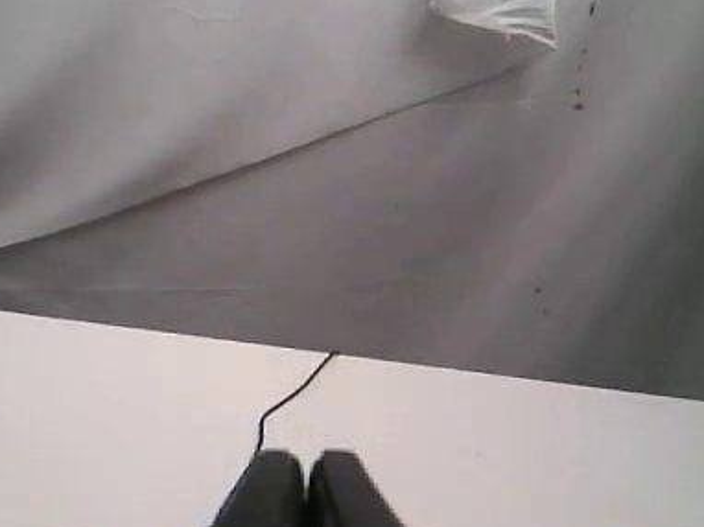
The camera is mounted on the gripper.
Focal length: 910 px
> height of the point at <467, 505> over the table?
It's 0.0 centimeters up.
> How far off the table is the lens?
The camera is at 29.3 centimeters.
